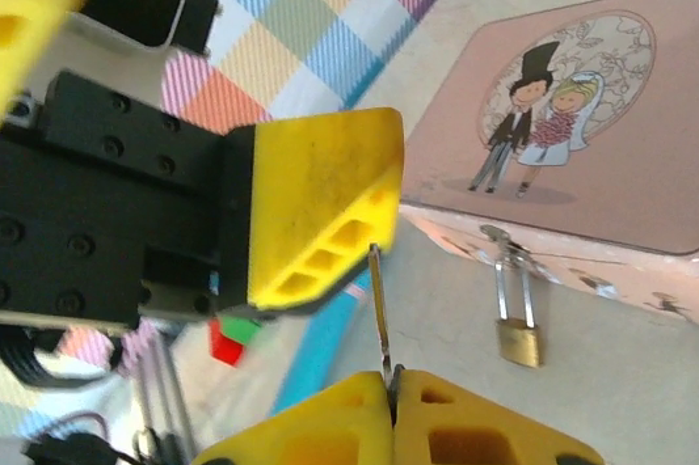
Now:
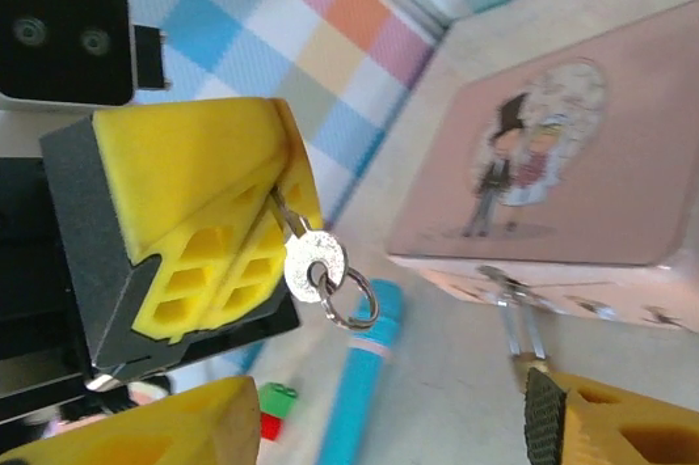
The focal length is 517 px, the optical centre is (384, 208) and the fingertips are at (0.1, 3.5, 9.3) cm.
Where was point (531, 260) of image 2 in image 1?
[543, 227]
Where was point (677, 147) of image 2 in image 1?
out of view
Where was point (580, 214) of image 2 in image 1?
[605, 185]
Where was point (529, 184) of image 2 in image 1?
[549, 143]
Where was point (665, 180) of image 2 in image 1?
out of view
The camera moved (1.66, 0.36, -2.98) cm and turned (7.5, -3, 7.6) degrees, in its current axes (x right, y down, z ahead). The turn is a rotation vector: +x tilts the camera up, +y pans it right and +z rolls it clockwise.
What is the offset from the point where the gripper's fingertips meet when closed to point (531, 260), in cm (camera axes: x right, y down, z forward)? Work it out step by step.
Same point in image 1: (543, 227)
Lens distortion: small
With the camera's turn undone = (543, 227) rotated by (-7.5, 3, -7.6) degrees = (581, 272)
Shift in x = 581 - 531 = 50 px
Pixels from centre = 581 - 384 = 197 px
Depth = (focal length * move right - pixels from centre * move ahead) / shift = (517 * 1.66 - 197 * (-2.98)) / 50 = (858.22 - (-587.06)) / 50 = 1445.28 / 50 = 28.9 cm
Right of the camera = (x - centre x) * depth / focal length = (531 - 384) * 28.9 / 517 = 8.2 cm
Down from the camera = (y - centre y) * depth / focal length = (260 - 208) * 28.9 / 517 = 2.9 cm
Offset = (right, down, depth) - fingertips = (8.2, 2.9, 28.9) - (0.1, 3.5, 9.3) = (8.1, -0.6, 19.6) cm
If I closed now, would that point be between the fingertips? no
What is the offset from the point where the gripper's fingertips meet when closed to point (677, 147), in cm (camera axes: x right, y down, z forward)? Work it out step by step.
Same point in image 1: out of view, so can't triangulate
Depth by eye ~ 25.4 cm
Right of the camera = (x - centre x) * depth / focal length = (677 - 384) * 25.4 / 517 = 14.4 cm
Down from the camera = (y - centre y) * depth / focal length = (147 - 208) * 25.4 / 517 = -3.0 cm
Offset = (right, down, depth) - fingertips = (14.4, -3.0, 25.4) - (0.1, 3.5, 9.3) = (14.3, -6.5, 16.1) cm
If I closed now, would that point be between the fingertips? no
